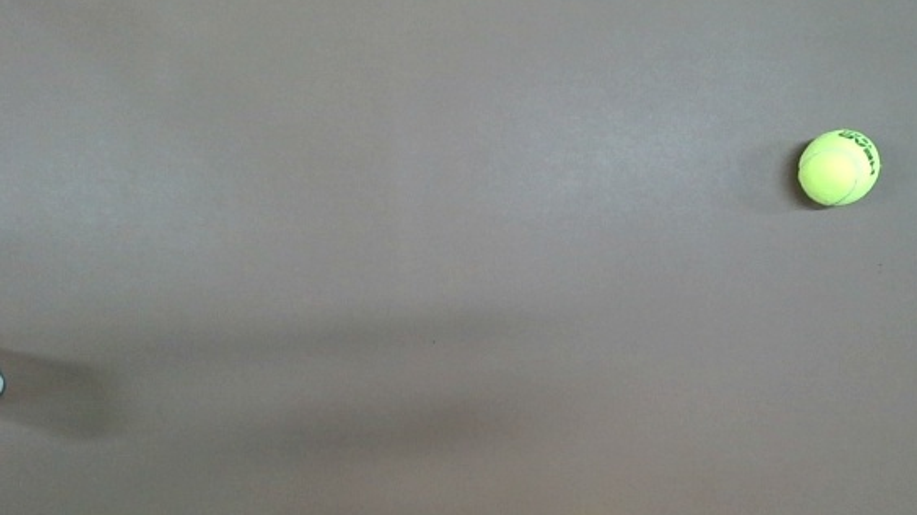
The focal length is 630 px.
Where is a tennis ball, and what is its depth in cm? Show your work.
Pixel: (838, 175)
Endpoints: (839, 131), (839, 204)
Span in pixels = 204 - 131 = 73 px
True span ≈ 6.3 cm
Distance from the camera = focal length * true span / span in pixels = 630 * 6.3 / 73 = 54.4 cm
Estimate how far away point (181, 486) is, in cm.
67.0
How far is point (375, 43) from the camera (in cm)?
58.6
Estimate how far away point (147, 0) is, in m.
0.583
